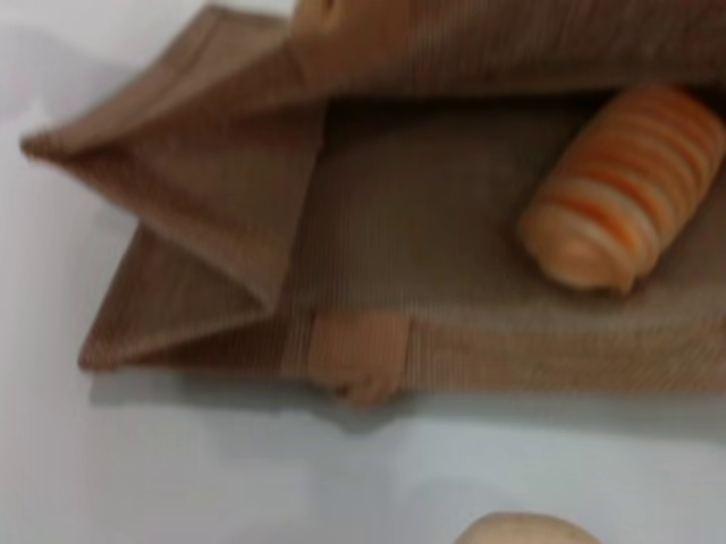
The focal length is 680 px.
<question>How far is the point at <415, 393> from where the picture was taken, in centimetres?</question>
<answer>The point at <415, 393> sits about 26.8 centimetres away.</answer>
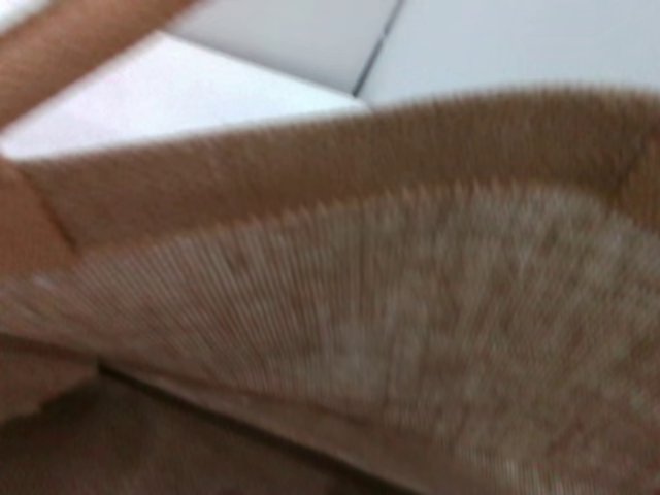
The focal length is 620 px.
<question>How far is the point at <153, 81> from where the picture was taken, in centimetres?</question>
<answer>The point at <153, 81> sits about 52.9 centimetres away.</answer>
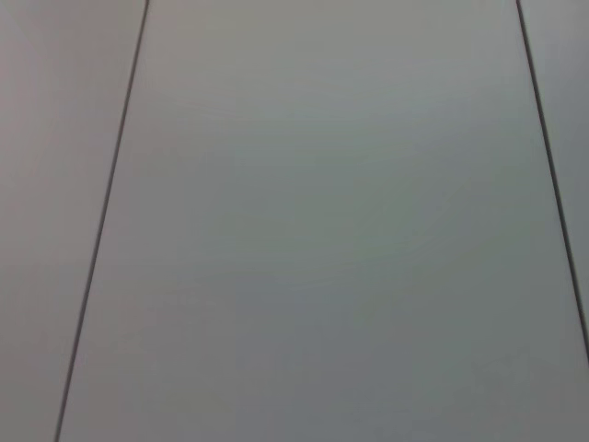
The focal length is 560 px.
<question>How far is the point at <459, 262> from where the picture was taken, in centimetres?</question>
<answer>The point at <459, 262> sits about 42.1 centimetres away.</answer>
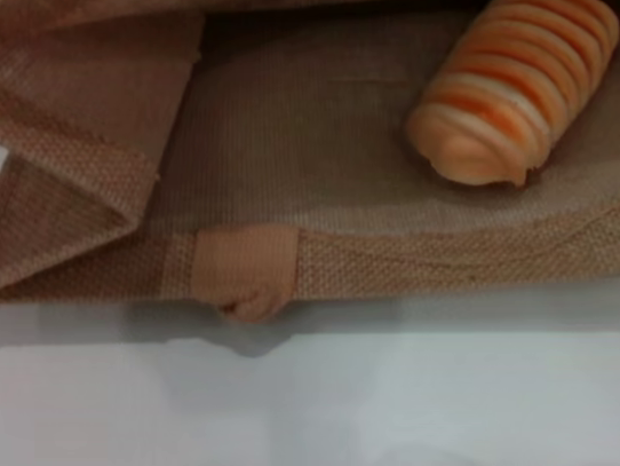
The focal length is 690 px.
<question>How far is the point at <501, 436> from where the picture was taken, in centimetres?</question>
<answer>The point at <501, 436> sits about 22.9 centimetres away.</answer>
